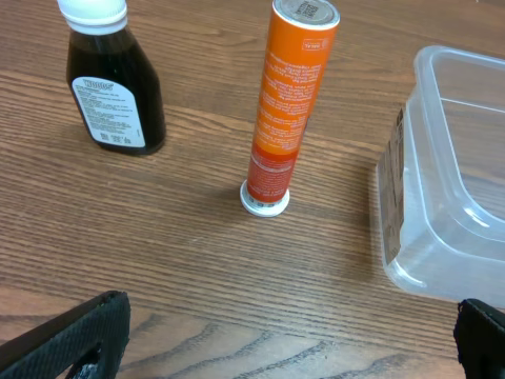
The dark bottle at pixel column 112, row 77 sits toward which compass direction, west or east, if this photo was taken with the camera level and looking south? east
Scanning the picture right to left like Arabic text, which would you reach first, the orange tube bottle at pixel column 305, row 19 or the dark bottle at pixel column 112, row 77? the orange tube bottle
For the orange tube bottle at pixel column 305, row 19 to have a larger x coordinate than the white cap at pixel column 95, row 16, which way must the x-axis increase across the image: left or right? right
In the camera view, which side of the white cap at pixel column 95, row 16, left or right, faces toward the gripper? right
